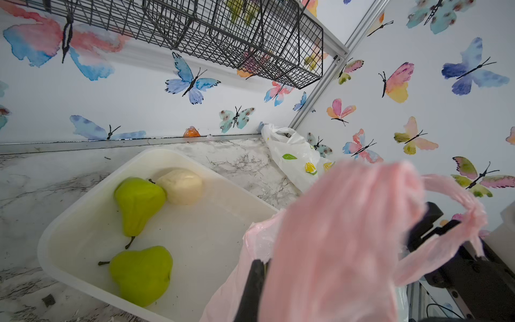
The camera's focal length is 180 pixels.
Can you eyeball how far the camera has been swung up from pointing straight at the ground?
55°

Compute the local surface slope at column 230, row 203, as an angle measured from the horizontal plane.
80°

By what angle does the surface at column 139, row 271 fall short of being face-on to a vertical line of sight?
3°

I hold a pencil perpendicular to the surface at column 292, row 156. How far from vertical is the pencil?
43°

